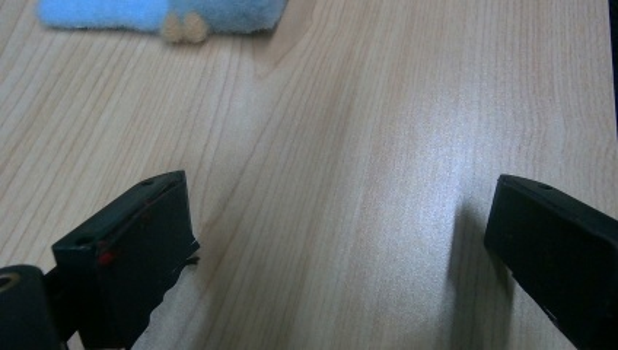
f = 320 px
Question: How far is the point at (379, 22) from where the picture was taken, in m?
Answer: approx. 0.129 metres

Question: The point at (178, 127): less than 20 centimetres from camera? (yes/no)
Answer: yes

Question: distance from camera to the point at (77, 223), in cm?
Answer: approx. 10.3 centimetres

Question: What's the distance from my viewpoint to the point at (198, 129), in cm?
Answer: approx. 11.4 centimetres

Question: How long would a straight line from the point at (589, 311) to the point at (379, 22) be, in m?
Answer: approx. 0.115 metres

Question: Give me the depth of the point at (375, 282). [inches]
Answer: approx. 3.7 inches

